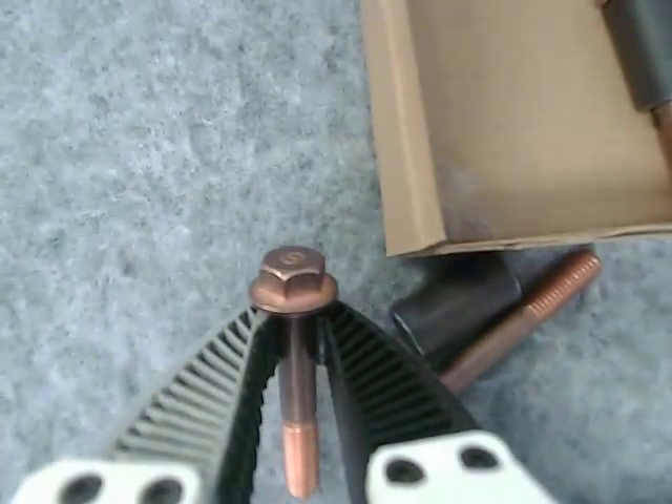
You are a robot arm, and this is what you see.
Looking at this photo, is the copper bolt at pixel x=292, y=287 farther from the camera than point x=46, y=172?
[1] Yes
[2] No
[2] No
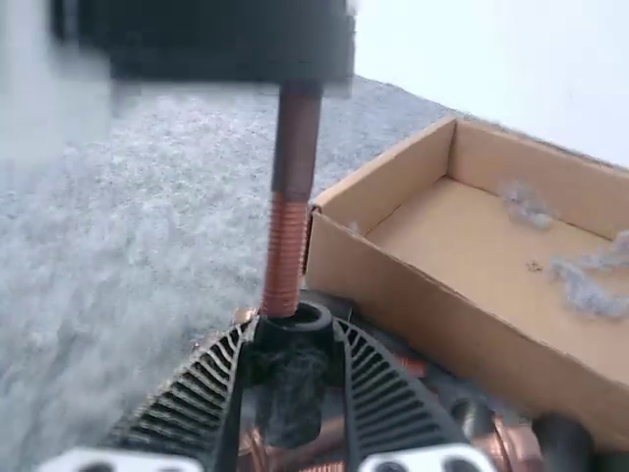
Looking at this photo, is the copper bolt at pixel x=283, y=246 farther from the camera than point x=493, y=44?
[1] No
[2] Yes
[1] No
